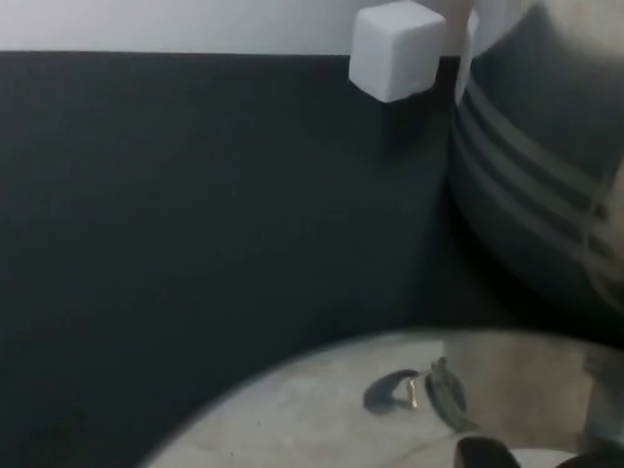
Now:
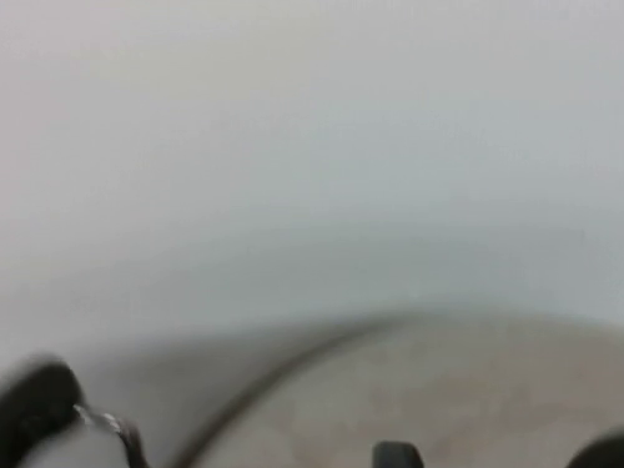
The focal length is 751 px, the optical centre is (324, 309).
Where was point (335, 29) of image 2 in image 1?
out of view
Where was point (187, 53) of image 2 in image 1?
out of view
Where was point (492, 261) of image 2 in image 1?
out of view
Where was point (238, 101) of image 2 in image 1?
out of view
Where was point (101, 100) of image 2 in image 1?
out of view
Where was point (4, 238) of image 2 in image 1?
out of view
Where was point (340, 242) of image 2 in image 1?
out of view
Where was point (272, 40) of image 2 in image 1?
out of view
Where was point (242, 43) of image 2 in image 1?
out of view
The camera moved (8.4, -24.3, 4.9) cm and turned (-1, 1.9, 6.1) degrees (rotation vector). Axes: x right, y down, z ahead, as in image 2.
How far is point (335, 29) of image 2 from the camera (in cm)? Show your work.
Match in image 1: out of view, so can't triangulate
Depth ≈ 21.2 cm
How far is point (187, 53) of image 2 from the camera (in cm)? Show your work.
Match in image 1: out of view, so can't triangulate
Depth ≈ 21.1 cm
